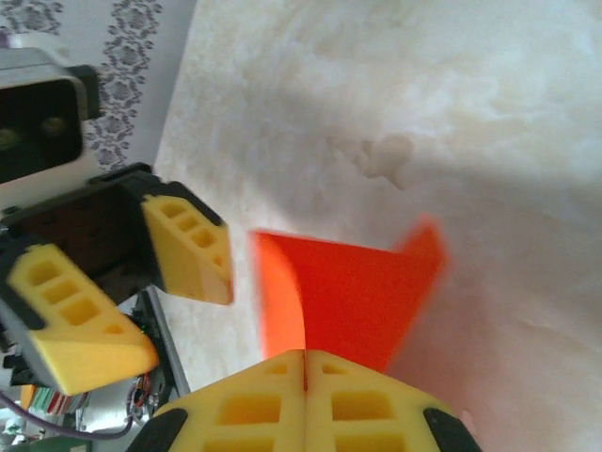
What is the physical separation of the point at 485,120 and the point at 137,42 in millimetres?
642

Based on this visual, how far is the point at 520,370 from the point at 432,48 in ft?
0.496

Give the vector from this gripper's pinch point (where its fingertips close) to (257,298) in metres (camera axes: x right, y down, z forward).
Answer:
(-0.035, 0.017, 0.195)

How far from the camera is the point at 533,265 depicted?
5.21 inches

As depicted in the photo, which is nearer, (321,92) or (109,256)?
(109,256)

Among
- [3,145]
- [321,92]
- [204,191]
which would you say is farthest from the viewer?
[204,191]

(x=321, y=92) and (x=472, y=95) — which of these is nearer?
(x=472, y=95)

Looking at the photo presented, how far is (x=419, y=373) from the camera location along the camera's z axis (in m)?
0.164

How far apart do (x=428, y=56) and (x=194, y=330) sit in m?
0.325

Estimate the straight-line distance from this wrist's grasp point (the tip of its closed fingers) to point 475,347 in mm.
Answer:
87

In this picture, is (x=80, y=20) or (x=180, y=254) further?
(x=80, y=20)

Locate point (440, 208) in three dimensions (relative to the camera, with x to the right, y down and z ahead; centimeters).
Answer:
(6.3, -1.0, 16.7)

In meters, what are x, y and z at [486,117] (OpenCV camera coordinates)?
(0.078, -0.048, 0.155)

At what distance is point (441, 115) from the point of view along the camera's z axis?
0.174m

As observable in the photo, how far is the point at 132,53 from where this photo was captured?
0.620 metres

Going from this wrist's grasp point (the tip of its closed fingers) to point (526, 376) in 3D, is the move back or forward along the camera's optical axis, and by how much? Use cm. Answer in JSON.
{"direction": "forward", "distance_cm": 3.6}

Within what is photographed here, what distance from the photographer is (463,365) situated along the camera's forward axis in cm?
14.8

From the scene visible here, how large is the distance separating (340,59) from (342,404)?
229 mm

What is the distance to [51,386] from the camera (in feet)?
0.468

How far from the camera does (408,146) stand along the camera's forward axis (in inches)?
7.37

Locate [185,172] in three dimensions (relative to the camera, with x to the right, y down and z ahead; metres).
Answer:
(-0.151, -0.075, 0.484)

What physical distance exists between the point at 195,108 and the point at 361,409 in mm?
486

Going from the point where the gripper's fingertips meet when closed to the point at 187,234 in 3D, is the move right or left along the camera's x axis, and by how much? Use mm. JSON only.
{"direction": "left", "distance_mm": 54}

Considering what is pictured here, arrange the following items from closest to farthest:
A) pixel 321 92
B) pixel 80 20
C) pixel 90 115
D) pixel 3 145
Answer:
pixel 3 145, pixel 90 115, pixel 321 92, pixel 80 20

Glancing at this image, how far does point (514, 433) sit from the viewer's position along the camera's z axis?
0.424 feet

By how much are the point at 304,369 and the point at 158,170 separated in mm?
591

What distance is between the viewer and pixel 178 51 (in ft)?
2.137
